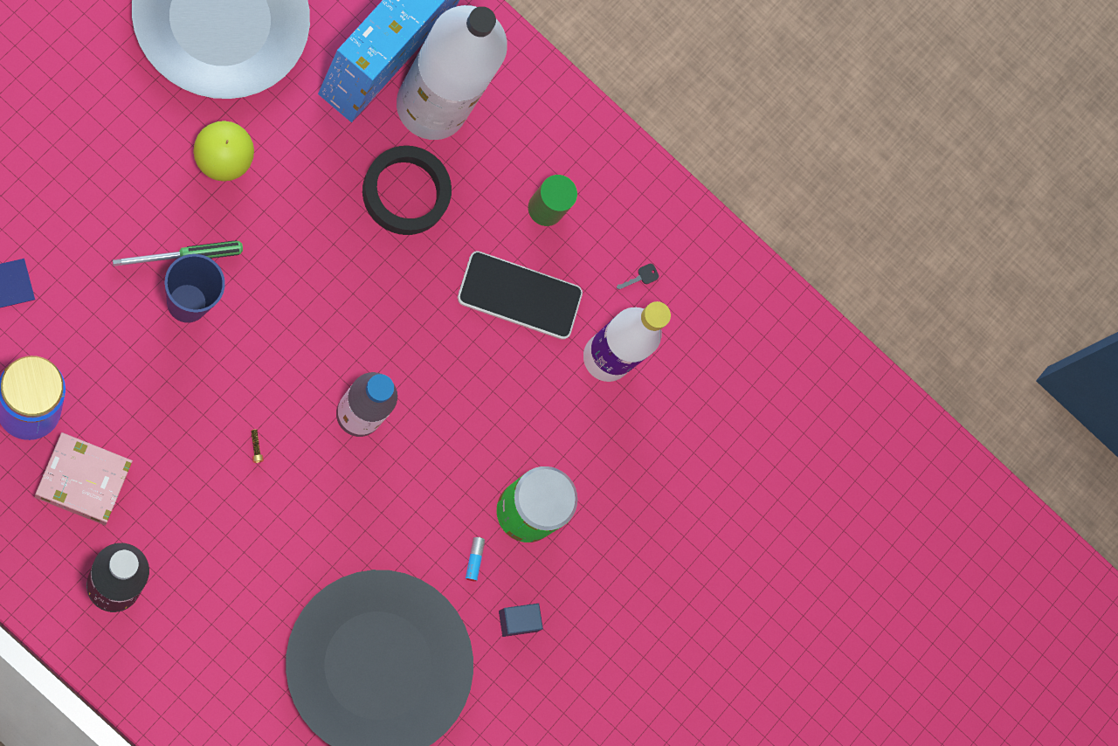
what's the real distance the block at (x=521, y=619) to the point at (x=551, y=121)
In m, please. I get 0.62 m.
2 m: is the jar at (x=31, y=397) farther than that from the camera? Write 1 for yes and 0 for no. 1
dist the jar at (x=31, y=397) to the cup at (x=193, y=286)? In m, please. approx 0.28 m
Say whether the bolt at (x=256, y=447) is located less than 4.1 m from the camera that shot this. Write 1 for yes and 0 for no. 1
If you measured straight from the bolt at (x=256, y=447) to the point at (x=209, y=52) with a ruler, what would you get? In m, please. I get 0.48 m.
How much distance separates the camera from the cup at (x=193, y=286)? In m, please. I'd say 2.96 m.
